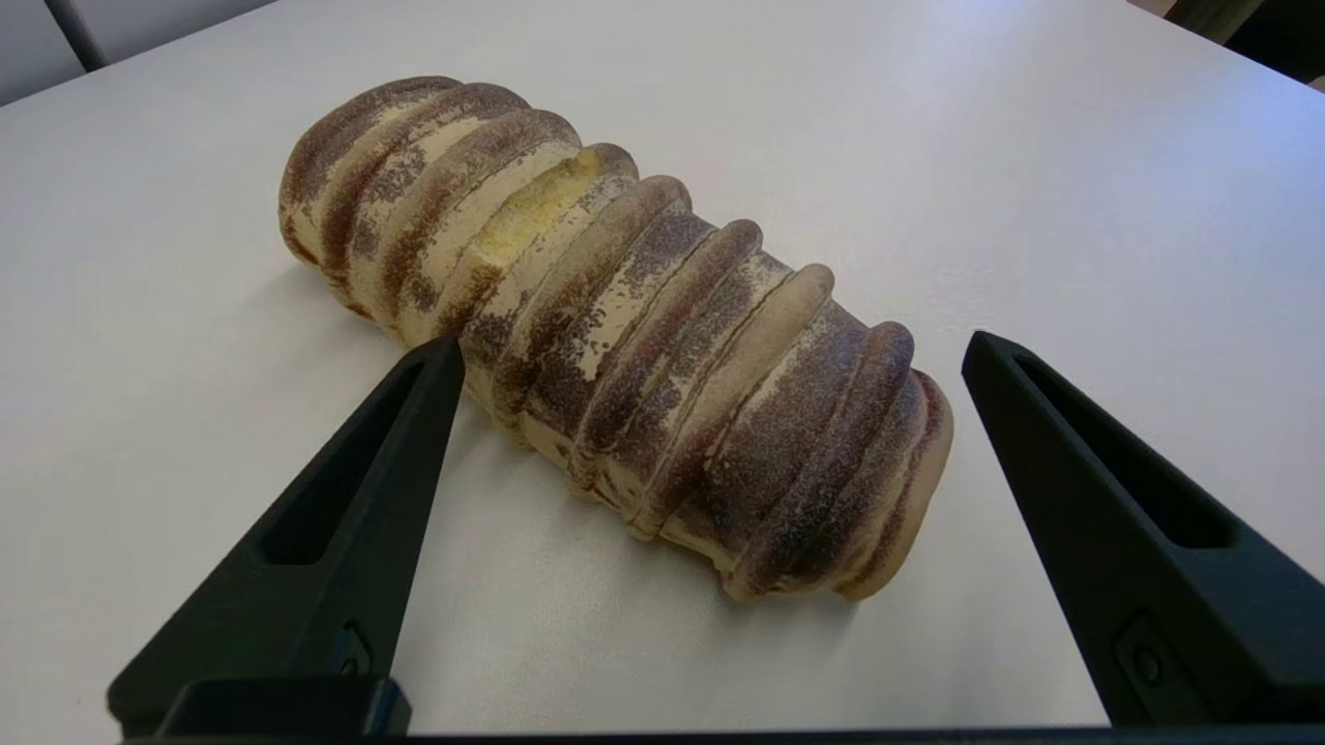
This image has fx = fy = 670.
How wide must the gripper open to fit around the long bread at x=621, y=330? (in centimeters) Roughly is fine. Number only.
6

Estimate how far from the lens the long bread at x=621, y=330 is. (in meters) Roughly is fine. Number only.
0.12

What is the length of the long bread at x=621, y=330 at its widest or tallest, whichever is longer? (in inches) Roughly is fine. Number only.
6

